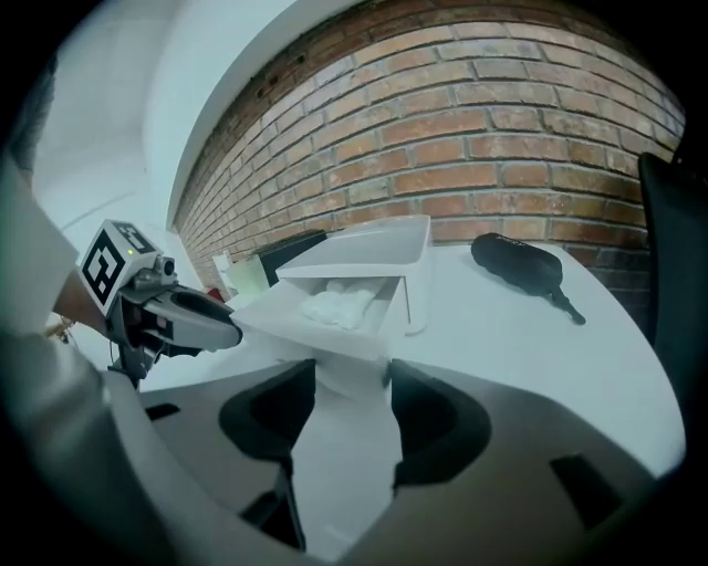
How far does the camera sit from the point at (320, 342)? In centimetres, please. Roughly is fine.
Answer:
~10 centimetres
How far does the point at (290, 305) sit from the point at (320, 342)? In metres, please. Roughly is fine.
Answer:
~0.10 metres
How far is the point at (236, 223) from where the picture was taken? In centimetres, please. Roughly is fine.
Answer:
~73 centimetres
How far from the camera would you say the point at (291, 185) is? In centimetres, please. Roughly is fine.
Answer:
~48 centimetres
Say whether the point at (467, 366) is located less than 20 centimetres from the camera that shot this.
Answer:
Yep
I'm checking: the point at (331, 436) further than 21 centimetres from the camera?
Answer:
Nope
